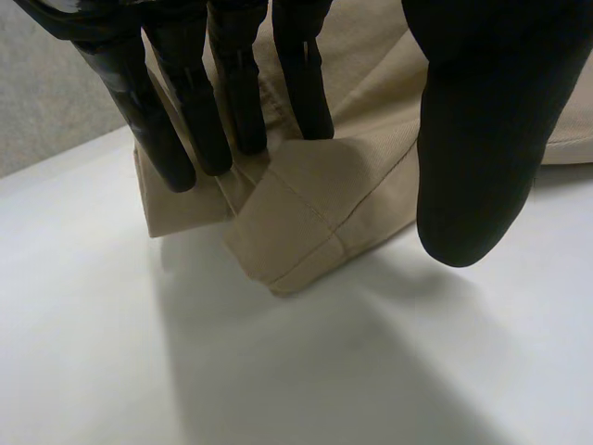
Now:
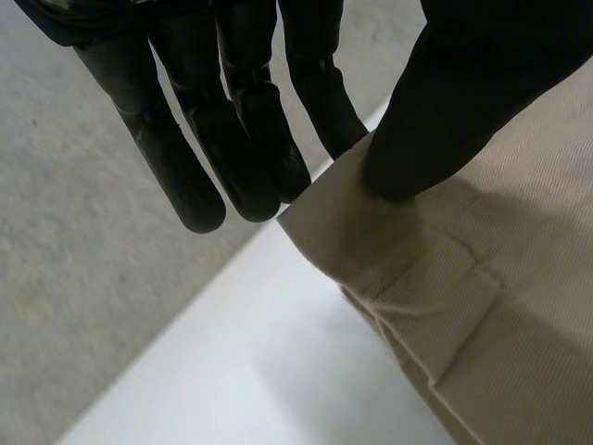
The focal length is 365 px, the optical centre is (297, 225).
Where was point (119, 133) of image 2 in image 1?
out of view
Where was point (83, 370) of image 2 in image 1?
[25, 131]
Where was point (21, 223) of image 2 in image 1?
out of view
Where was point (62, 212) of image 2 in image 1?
out of view
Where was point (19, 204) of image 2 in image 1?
out of view
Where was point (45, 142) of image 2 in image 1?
out of view
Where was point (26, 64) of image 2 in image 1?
out of view
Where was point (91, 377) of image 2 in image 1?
[31, 142]
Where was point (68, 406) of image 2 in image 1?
[1, 158]
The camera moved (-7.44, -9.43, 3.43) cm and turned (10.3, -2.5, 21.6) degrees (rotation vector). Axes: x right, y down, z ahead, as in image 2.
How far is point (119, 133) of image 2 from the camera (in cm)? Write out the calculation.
Same point in image 1: out of view, so can't triangulate
Depth by eye ≈ 50.2 cm
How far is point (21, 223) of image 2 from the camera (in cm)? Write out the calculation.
Same point in image 1: out of view, so can't triangulate
Depth by eye ≈ 45.6 cm
